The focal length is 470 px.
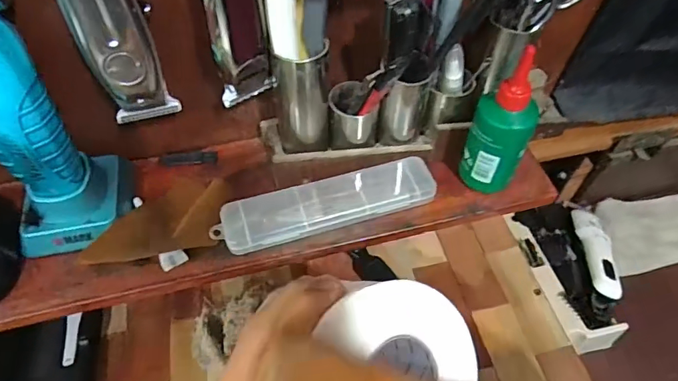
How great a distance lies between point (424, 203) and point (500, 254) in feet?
0.533

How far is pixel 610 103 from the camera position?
462mm

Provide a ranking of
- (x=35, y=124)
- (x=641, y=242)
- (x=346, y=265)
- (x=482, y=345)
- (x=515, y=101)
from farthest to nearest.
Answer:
1. (x=641, y=242)
2. (x=346, y=265)
3. (x=482, y=345)
4. (x=515, y=101)
5. (x=35, y=124)

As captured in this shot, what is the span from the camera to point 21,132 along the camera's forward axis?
0.874ft

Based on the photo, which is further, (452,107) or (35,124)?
(452,107)

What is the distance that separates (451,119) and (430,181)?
0.054m

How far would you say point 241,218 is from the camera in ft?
1.100

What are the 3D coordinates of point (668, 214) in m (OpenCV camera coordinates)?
(0.473, 0.035, 0.672)

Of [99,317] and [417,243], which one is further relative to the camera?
[417,243]

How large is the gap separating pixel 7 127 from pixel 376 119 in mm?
233

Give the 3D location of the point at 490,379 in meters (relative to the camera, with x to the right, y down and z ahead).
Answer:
(0.128, 0.160, 0.397)

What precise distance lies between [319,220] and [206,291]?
17.0 centimetres

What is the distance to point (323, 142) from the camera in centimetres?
36.1

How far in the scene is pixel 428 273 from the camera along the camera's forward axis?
1.500 ft

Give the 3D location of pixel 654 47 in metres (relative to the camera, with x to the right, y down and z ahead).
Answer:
(0.285, -0.129, 0.423)

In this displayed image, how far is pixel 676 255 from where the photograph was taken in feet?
2.162

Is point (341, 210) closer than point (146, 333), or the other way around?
point (341, 210)

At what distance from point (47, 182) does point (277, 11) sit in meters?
0.184

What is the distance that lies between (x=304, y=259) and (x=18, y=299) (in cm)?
19.2

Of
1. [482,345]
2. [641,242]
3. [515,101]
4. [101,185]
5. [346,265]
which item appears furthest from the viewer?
[641,242]

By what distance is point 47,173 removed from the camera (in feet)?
0.963

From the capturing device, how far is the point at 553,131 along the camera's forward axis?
1.298ft

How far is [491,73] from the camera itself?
1.174 ft
